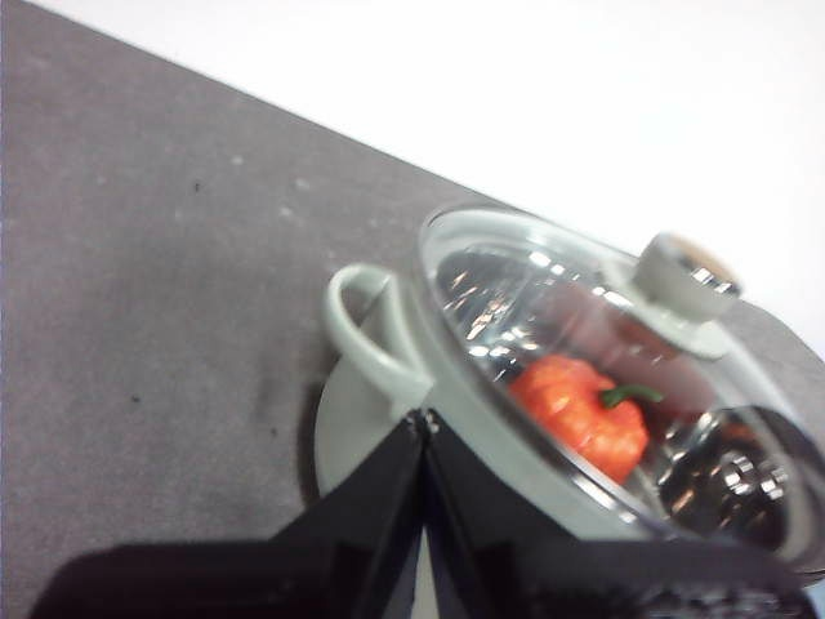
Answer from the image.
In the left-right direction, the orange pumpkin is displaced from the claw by 8.3 cm to the right.
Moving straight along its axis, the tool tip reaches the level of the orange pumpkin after 14.9 cm.
